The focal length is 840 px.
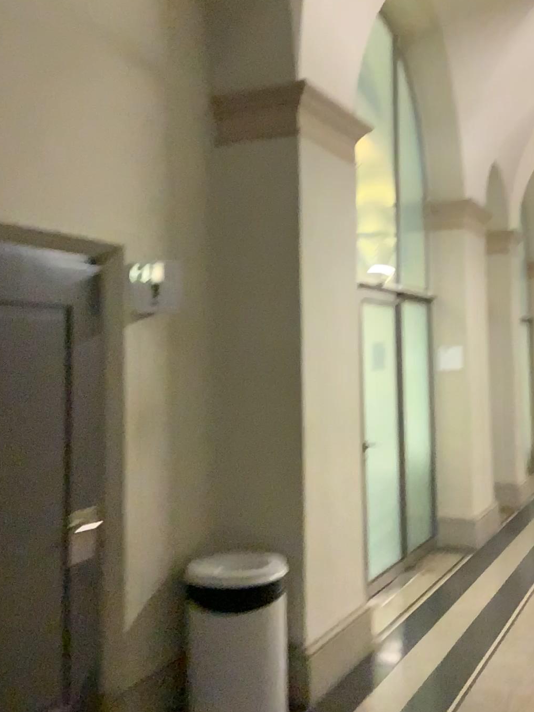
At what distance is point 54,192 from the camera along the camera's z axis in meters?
3.33

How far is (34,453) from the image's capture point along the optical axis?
334 centimetres

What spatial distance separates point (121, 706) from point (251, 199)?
239 centimetres

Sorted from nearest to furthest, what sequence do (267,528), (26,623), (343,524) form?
(26,623)
(267,528)
(343,524)

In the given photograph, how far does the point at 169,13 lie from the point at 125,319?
158 centimetres

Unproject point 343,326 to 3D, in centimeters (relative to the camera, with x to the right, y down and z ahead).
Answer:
(42, -16, 468)

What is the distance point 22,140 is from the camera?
3.16 meters

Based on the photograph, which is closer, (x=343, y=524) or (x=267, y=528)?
(x=267, y=528)

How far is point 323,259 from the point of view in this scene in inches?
176

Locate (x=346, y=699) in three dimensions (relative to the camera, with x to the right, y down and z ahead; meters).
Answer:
(0.41, 1.72, 4.35)

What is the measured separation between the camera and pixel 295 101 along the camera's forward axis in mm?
4265

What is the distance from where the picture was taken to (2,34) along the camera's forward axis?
3054 millimetres

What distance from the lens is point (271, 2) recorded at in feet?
13.5

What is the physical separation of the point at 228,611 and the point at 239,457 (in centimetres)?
80

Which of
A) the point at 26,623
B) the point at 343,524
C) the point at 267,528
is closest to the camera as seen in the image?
the point at 26,623

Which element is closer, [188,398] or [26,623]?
[26,623]

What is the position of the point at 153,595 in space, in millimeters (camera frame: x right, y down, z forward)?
(-505, 1065, 3853)

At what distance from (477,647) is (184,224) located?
2.95m

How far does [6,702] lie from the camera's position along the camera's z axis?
321 cm

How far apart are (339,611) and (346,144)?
8.72 ft

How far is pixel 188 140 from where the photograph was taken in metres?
4.29

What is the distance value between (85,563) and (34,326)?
3.36ft
